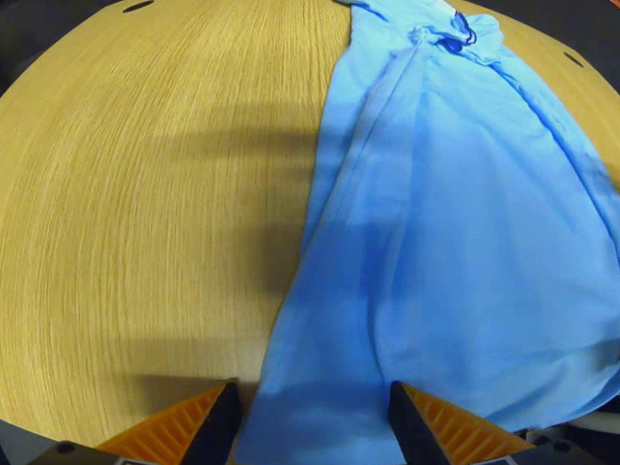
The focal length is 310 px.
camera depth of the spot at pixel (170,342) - 0.137m
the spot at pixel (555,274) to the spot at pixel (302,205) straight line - 0.177m
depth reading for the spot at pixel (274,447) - 0.118m
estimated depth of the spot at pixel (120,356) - 0.132m
